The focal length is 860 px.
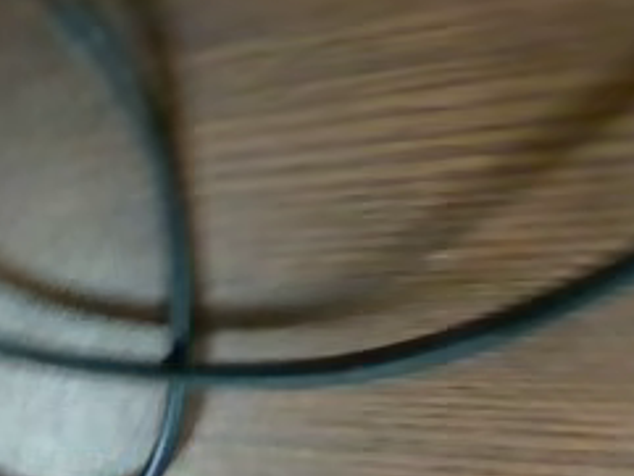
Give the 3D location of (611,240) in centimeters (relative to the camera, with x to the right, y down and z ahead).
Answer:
(3.5, 0.1, 10.9)

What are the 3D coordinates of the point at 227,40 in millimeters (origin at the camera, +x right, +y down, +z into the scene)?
(-12, -25, 111)

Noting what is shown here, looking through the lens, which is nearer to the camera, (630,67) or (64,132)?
(630,67)

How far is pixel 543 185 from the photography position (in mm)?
108

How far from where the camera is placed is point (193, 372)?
0.438 feet

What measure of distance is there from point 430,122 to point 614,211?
0.024 m

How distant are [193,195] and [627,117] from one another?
55 mm

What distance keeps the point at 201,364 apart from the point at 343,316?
0.025 m

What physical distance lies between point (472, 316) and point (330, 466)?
3.6cm

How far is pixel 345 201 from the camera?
0.116 meters

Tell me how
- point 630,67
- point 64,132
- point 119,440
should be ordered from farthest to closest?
point 119,440 → point 64,132 → point 630,67

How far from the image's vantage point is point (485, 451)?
0.413 ft

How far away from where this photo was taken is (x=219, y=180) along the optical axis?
0.119 meters

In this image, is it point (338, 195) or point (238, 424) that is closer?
point (338, 195)

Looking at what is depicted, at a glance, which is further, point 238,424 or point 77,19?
point 238,424

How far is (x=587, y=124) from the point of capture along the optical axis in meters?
0.104

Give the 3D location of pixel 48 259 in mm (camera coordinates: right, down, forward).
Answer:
(-43, 3, 133)

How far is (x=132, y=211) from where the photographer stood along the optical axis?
12.5cm

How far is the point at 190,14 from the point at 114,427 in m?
0.072

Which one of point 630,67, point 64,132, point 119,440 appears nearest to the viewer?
point 630,67

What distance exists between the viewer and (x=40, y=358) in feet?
0.465

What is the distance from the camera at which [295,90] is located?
11.1 cm

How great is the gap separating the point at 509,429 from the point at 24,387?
82 millimetres
